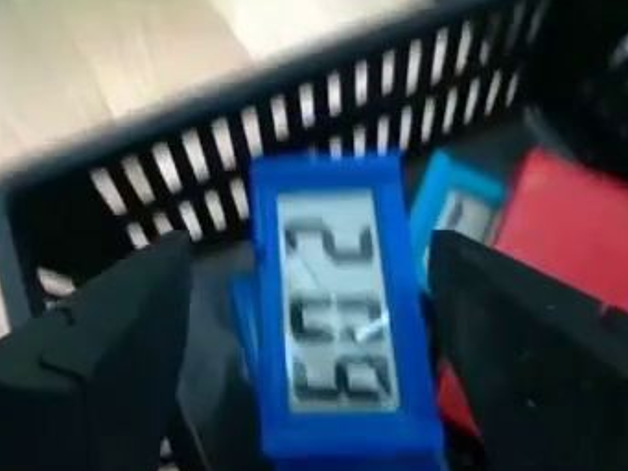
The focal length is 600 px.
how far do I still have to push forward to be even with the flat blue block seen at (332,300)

approx. 12 mm

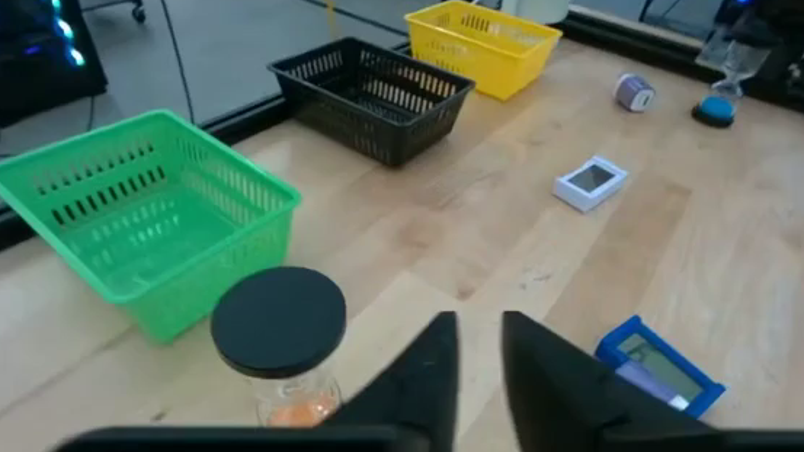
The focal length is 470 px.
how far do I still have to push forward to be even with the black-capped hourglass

approx. 45 mm

